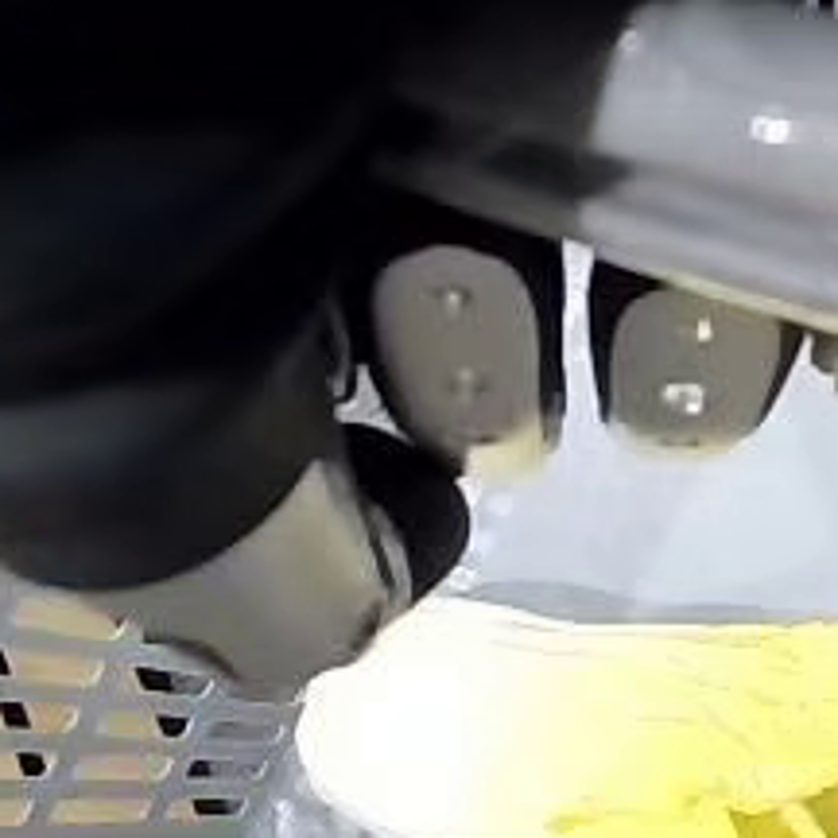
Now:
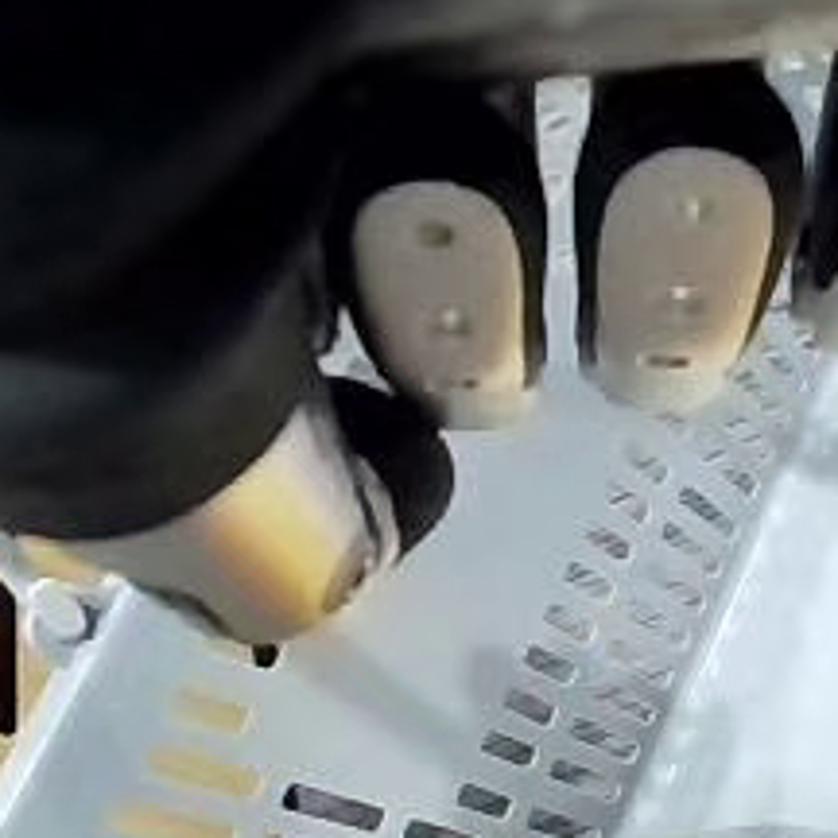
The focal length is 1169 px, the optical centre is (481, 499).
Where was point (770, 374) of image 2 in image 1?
hidden
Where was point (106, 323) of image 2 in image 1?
on the gripper
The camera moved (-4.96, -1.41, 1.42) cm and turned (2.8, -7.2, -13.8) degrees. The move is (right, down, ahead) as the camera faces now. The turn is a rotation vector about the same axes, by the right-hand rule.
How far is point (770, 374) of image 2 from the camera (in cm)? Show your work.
Match in image 1: hidden, so can't triangulate
Estimated depth ~ 36.1 cm
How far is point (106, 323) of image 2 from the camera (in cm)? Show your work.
Match in image 1: it moves with the camera, so can't triangulate
Estimated depth ~ 6.2 cm
